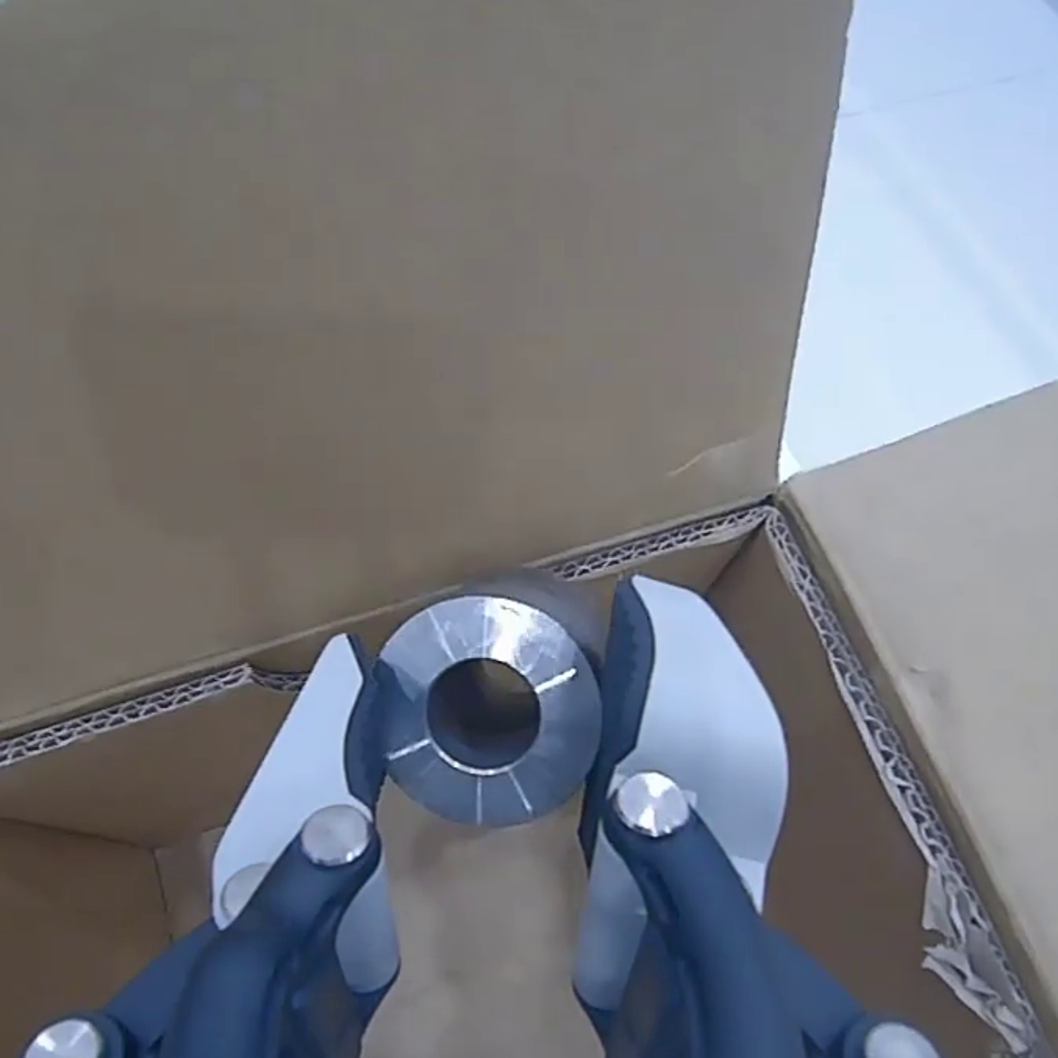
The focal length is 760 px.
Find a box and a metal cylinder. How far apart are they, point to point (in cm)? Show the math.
Box: pixel (35, 364), depth ≈ 11.6 cm
Metal cylinder: pixel (494, 696), depth ≈ 12.0 cm
Offset across the image ≈ 8.9 cm
Depth offset = 12.0 − 11.6 = 0.4 cm
Distance = √(offset across the image² + depth offset²) = √(8.9² + 0.4²) = 8.9 cm
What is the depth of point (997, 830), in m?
0.167
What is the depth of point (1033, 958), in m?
0.160
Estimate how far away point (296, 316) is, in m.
0.124
